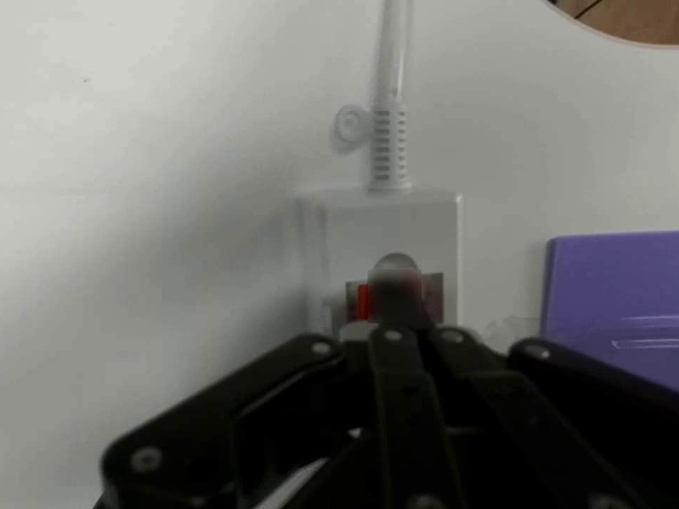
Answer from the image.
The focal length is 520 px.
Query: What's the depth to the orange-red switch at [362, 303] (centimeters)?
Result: 16.9
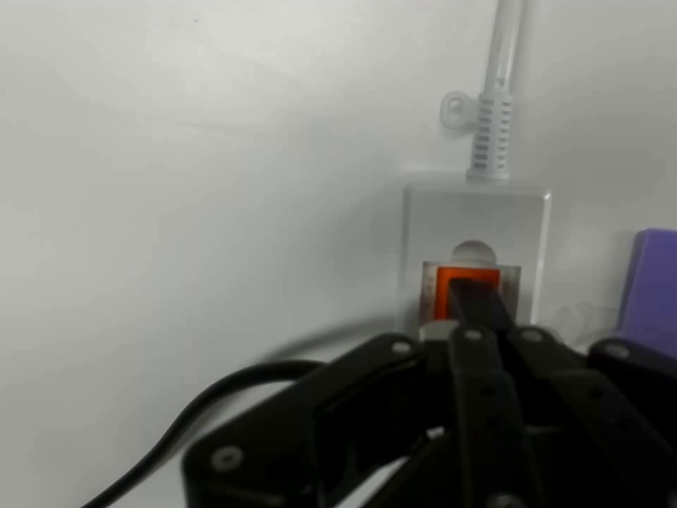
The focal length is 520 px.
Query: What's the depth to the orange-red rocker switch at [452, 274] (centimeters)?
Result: 17.1
